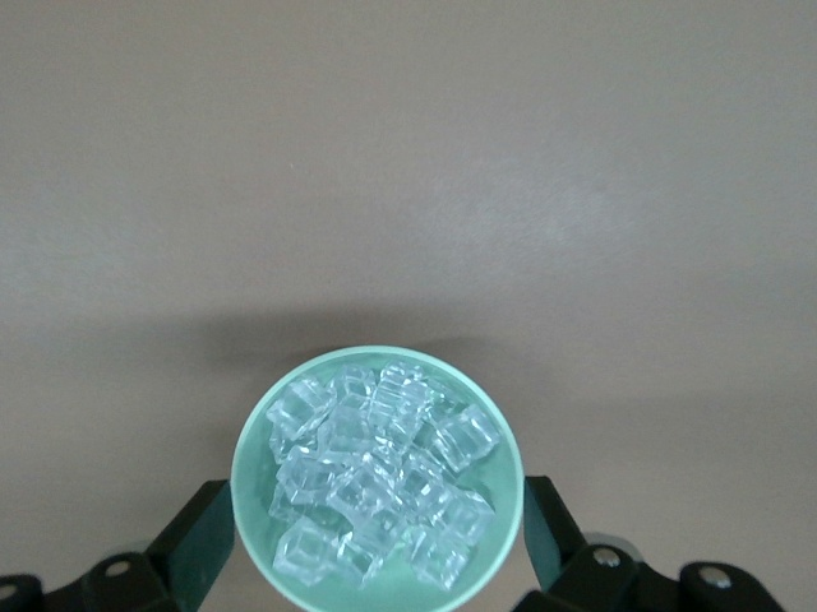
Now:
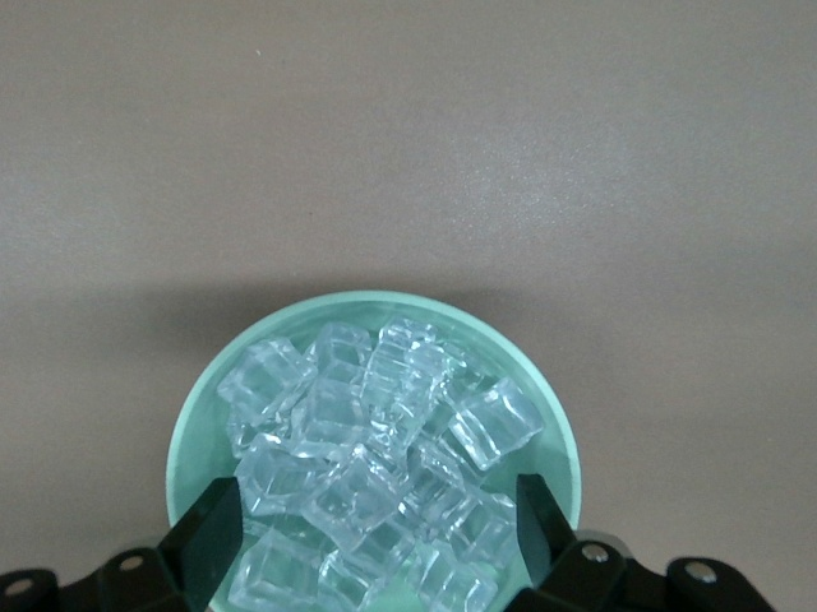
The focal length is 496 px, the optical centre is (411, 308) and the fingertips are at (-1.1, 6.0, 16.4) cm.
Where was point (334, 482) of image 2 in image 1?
[348, 480]
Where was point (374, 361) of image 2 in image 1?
[377, 393]
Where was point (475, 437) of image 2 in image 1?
[450, 449]
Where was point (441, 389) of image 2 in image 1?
[425, 413]
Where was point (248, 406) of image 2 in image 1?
[287, 426]
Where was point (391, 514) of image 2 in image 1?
[390, 504]
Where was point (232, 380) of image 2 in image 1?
[276, 407]
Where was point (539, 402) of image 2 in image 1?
[496, 423]
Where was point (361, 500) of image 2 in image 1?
[368, 493]
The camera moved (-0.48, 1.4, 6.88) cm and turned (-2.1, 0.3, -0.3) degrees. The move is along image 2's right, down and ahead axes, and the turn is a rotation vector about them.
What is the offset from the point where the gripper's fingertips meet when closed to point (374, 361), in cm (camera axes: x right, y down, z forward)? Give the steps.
Match in image 1: (377, 393)
Lens distortion: small, but the point shifts too little to triangulate reliably
Depth by eye ≈ 16.9 cm
Right of the camera = (x − centre x) × depth ÷ focal length = (374 − 411) × 16.9 ÷ 496 = -1.3 cm
Down from the camera = (y − centre y) × depth ÷ focal length = (361 − 308) × 16.9 ÷ 496 = 1.8 cm
Offset = (right, down, depth) − fingertips = (-1.3, 1.8, 16.9) − (-1.1, 6.0, 16.4) = (-0.2, -4.2, 0.5) cm
Would the fingertips close on that exact spot? no
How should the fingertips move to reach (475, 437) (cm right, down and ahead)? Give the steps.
Match in image 1: (450, 449)
Lens distortion: small
With the camera's turn undone = (450, 449) rotated by (2.1, -0.3, 0.3) degrees = (446, 430)
Shift in x = 446 − 475 = -29 px
Pixels from centre = 446 − 411 = 35 px
Depth = (focal length × move right − pixels from centre × move ahead) ÷ shift = (496 × (-0.48) − 35 × 6.88) ÷ (-29) = (-238.08 − 240.8) ÷ (-29) = -478.88 ÷ (-29) = 16.5 cm
Right of the camera = (x − centre x) × depth ÷ focal length = (475 − 411) × 16.5 ÷ 496 = 2.1 cm
Down from the camera = (y − centre y) × depth ÷ focal length = (437 − 308) × 16.5 ÷ 496 = 4.3 cm
Offset = (right, down, depth) − fingertips = (2.1, 4.3, 16.5) − (-1.1, 6.0, 16.4) = (3.2, -1.7, 0.1) cm
Would the fingertips close on that exact spot? maybe
